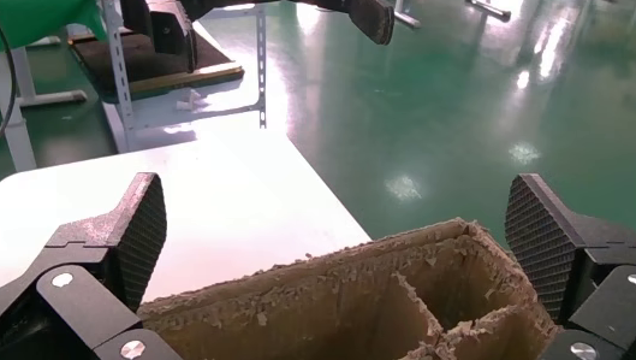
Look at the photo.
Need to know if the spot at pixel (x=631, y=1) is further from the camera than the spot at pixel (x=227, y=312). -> Yes
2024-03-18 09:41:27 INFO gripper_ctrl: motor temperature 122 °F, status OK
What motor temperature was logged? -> 122 °F
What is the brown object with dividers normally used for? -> Storage
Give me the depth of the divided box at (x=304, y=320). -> Roughly 0.49 m
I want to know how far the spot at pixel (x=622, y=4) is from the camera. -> Roughly 5.02 m
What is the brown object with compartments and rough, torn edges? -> Box
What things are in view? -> Divided box, white table, metal rack, green cloth, gripper jaws
